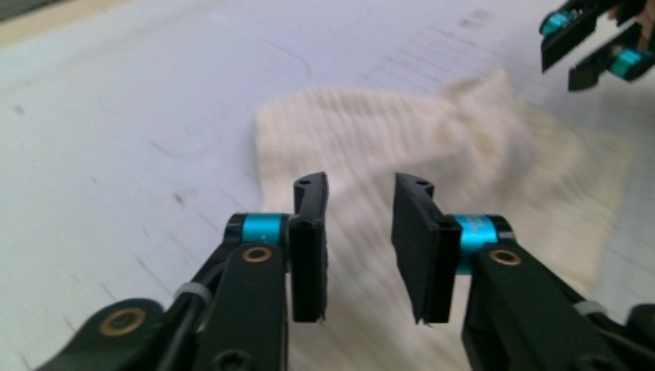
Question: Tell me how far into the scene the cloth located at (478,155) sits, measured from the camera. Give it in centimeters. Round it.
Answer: 22

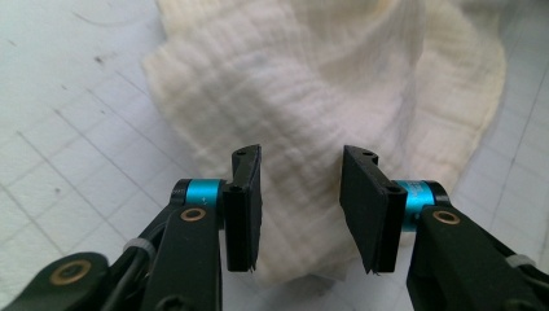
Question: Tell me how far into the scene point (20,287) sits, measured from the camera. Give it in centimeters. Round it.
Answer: 11

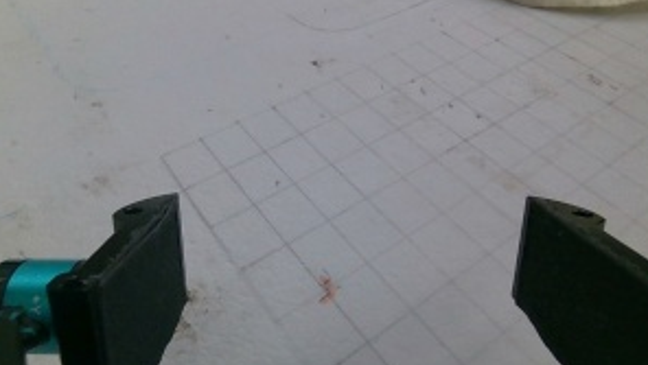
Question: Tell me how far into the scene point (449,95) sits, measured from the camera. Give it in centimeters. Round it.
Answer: 25

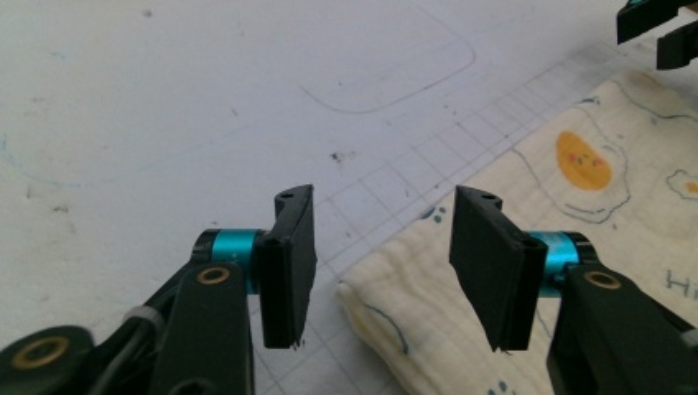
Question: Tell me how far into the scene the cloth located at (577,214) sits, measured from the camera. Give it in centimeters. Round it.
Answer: 18

